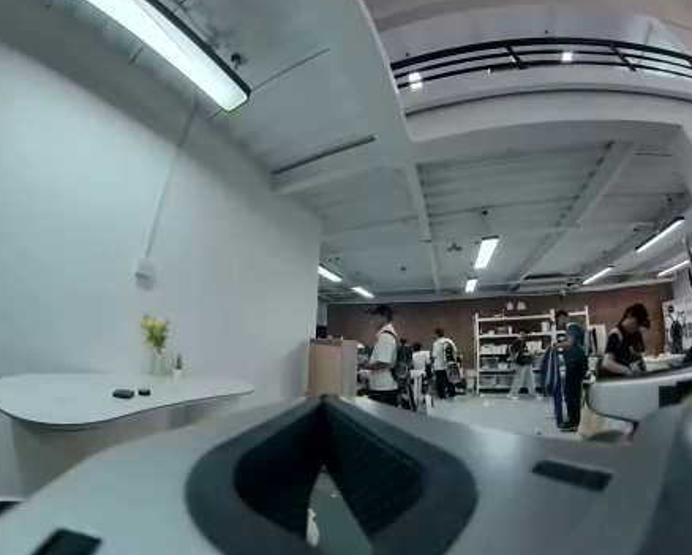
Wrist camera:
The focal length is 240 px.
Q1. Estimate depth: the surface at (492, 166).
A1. 1.987 meters

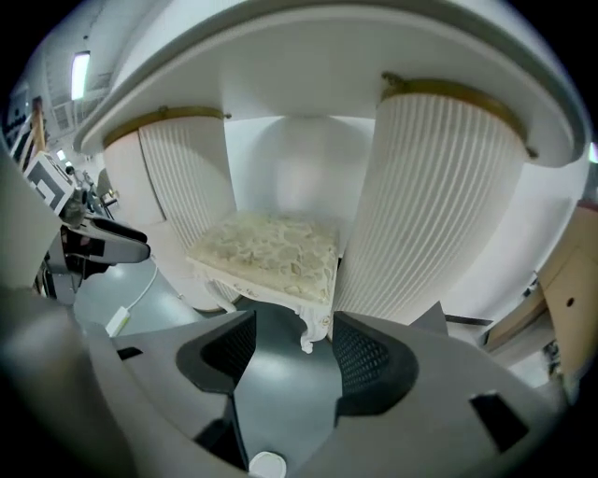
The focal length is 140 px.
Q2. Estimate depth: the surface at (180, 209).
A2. 0.298 meters

